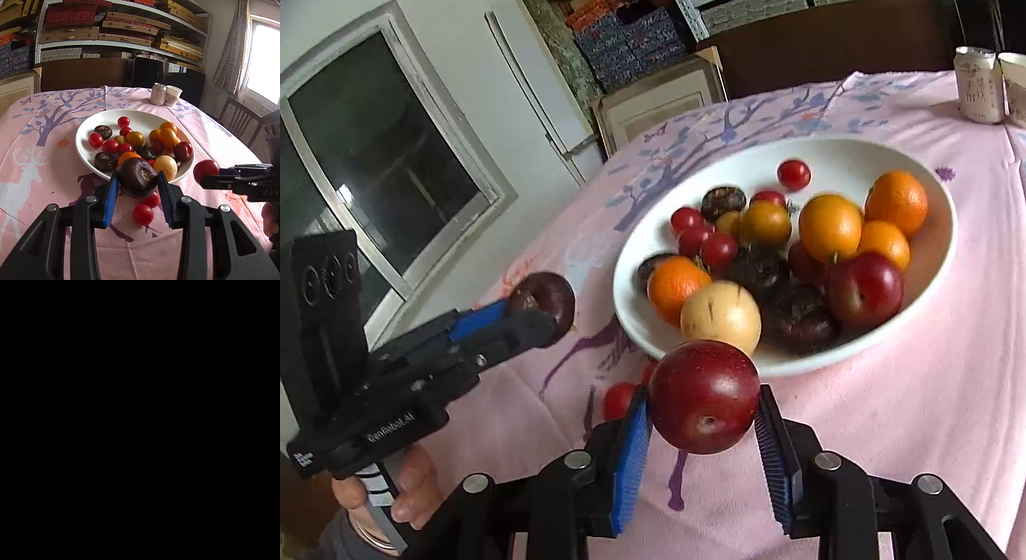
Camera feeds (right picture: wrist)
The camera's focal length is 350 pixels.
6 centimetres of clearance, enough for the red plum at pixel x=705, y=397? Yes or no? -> yes
